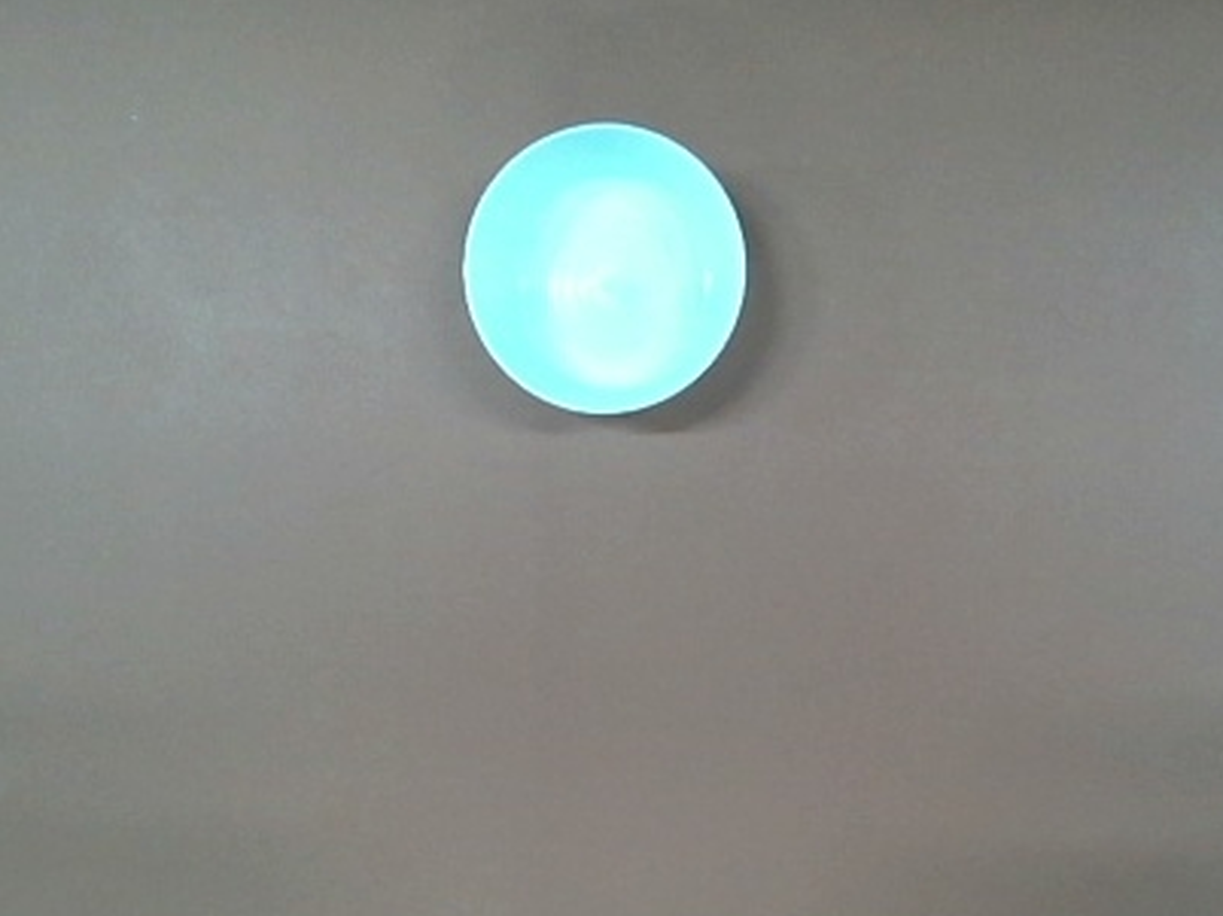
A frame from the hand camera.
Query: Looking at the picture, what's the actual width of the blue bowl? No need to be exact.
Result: 5 in
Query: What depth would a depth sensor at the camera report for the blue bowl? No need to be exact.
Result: 21 in
